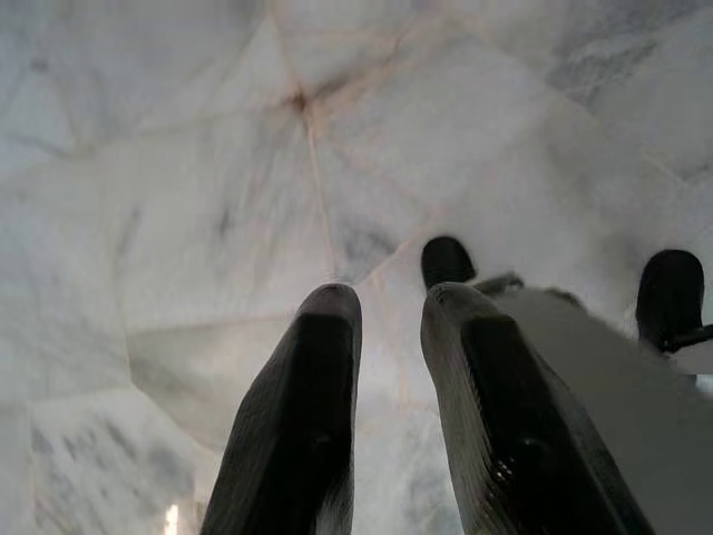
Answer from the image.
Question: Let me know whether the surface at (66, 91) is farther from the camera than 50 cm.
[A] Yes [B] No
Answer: [A]

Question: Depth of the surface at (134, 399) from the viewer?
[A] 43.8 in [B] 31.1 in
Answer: [B]

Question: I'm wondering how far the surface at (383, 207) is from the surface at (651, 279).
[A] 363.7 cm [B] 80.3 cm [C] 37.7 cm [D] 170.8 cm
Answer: [C]

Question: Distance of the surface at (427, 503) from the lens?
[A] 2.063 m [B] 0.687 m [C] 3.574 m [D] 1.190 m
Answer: [B]

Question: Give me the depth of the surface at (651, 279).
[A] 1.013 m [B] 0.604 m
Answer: [B]

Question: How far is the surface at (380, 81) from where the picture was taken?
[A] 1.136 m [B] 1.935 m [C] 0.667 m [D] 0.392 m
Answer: [C]

